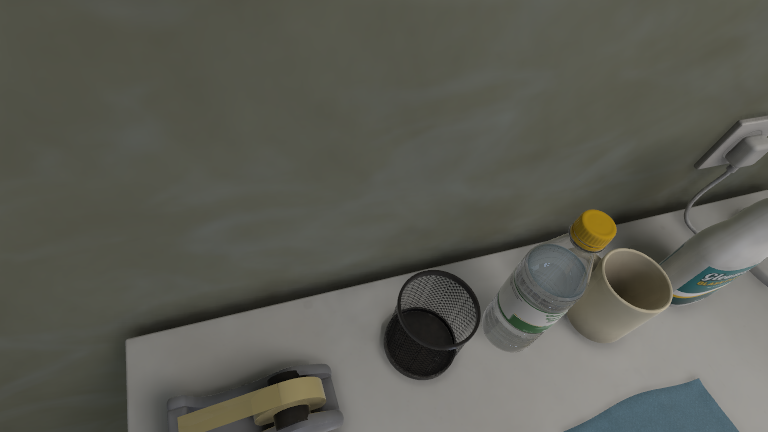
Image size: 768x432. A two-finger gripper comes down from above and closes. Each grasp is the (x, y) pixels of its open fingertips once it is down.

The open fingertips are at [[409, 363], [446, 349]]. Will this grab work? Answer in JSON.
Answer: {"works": false, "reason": "finger_hits_object"}

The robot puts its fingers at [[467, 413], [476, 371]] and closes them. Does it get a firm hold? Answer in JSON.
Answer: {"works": false, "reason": "misses"}

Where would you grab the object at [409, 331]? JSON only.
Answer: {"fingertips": [[393, 298], [471, 343]]}

